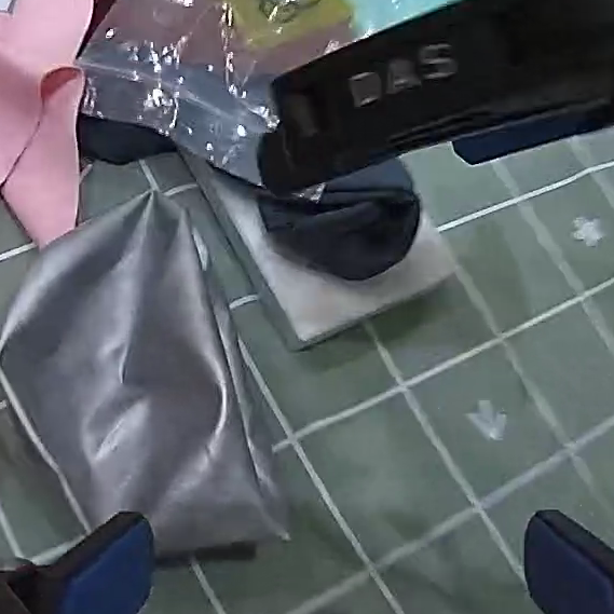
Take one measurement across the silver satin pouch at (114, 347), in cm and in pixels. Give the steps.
Physical span ≈ 10.0 cm
Opposite edges: (71, 234), (193, 556)
Apparent span = √((193 − 71)² + (556 − 234)²) = 344 px
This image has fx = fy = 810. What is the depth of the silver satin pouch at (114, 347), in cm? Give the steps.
Depth = focal length × physical span ÷ apparent span = 810 × 10.0 ÷ 344 = 23.5 cm
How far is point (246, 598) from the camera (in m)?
0.23
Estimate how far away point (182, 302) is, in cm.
23.6
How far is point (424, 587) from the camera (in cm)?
24.9
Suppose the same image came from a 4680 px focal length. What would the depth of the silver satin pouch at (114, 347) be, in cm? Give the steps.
Depth = focal length × physical span ÷ apparent span = 4680 × 10.0 ÷ 344 = 136.0 cm
